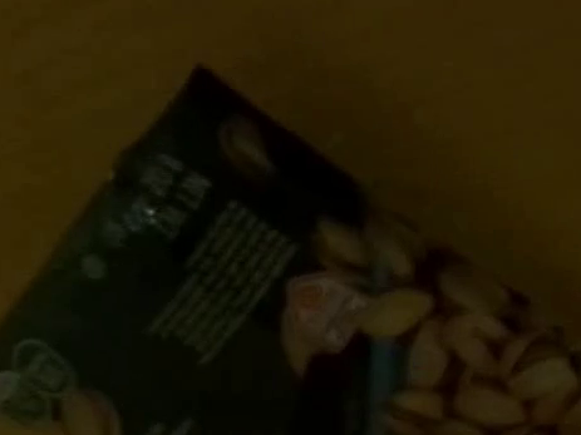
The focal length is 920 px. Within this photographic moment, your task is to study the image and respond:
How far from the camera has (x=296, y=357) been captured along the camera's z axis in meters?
0.212

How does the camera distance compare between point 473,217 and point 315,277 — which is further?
point 473,217

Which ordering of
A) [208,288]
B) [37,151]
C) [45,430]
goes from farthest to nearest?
[37,151], [45,430], [208,288]

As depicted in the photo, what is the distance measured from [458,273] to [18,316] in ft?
0.336

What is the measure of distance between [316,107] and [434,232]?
4.4 centimetres

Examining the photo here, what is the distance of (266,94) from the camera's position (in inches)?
9.47

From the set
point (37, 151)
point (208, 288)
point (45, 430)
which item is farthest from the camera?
point (37, 151)

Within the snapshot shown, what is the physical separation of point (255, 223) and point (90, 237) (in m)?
0.035

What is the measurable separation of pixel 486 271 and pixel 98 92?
0.112 meters

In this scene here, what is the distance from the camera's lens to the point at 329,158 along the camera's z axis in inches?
9.47

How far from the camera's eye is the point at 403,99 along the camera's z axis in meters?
0.229

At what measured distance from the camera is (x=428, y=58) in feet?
0.732

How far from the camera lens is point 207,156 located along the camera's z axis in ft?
0.677

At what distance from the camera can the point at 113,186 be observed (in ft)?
0.684

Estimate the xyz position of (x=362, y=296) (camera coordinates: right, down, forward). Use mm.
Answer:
(17, 18, 212)

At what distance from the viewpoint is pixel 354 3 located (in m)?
0.225

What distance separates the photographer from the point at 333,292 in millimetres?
210

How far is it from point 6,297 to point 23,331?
7.2cm

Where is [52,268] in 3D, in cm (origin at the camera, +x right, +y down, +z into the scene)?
(-5.2, 1.2, 21.6)

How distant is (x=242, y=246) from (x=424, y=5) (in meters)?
0.071

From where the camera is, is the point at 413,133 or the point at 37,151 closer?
the point at 413,133

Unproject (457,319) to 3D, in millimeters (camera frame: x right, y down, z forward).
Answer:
(40, 24, 217)

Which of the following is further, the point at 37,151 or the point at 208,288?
the point at 37,151
